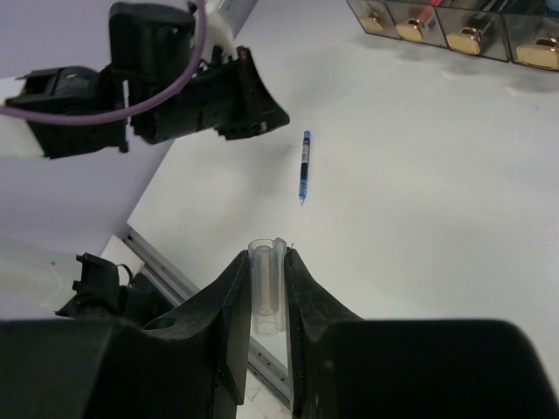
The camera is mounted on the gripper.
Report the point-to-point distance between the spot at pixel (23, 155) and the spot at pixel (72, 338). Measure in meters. 0.341 metres.
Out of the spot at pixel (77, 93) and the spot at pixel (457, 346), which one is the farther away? The spot at pixel (77, 93).
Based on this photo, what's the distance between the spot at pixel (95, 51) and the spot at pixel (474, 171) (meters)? 0.703 metres.
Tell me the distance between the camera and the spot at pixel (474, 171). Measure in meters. 0.340 metres.
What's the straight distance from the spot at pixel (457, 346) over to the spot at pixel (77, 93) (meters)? 0.333 metres.
